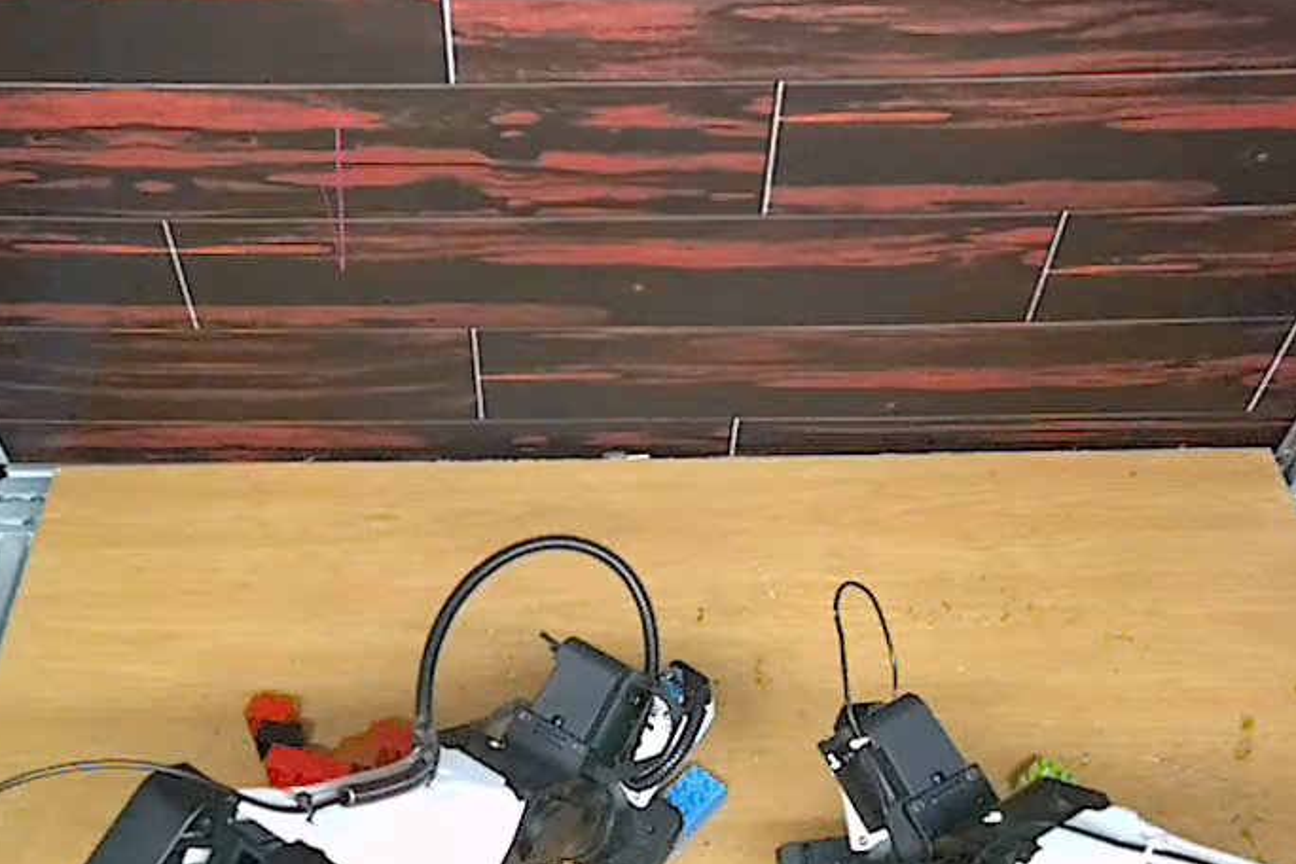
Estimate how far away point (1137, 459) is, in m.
1.251
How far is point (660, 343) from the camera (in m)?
1.147
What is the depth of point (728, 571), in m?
1.178
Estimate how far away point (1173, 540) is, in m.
1.206
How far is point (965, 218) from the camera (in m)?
1.041
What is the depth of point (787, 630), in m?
1.128
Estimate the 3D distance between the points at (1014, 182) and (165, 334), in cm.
66.9
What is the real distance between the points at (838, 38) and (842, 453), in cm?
37.8
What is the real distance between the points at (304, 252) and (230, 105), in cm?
12.8
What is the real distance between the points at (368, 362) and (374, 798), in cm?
61.3
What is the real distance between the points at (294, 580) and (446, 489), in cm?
16.0
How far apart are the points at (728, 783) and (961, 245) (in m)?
0.448
